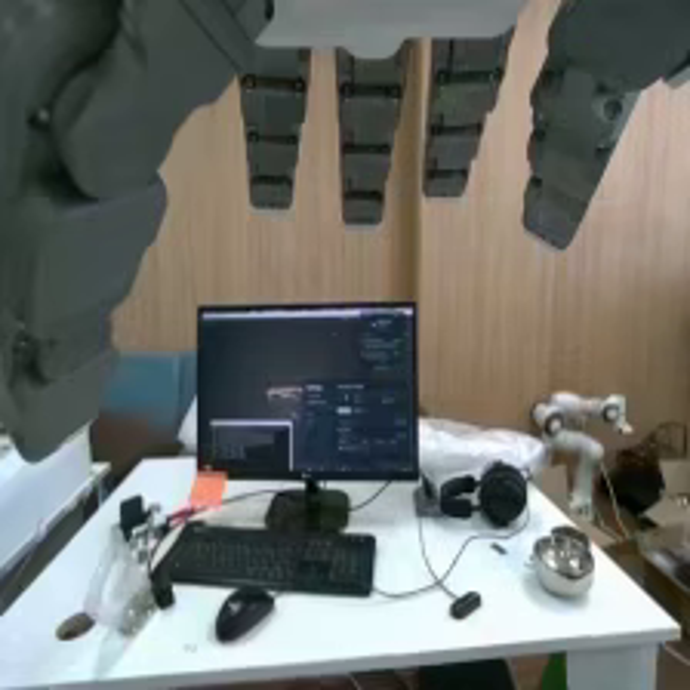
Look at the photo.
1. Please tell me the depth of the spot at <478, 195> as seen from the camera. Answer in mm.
The estimated depth of the spot at <478, 195> from the camera is 2648mm.
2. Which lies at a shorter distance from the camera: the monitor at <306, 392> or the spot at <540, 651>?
For the monitor at <306, 392> versus the spot at <540, 651>, closer to the camera is the spot at <540, 651>.
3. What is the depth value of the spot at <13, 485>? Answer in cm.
Looking through the camera, the spot at <13, 485> is about 93.3cm away.
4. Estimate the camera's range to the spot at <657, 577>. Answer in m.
Measured from the camera, the spot at <657, 577> is 1.887m away.
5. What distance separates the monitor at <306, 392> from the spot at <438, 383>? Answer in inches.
Measured point to point, the monitor at <306, 392> and the spot at <438, 383> are 70.5in apart.
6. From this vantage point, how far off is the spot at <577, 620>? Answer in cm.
From the viewpoint of this photo, the spot at <577, 620> is 74.3cm away.
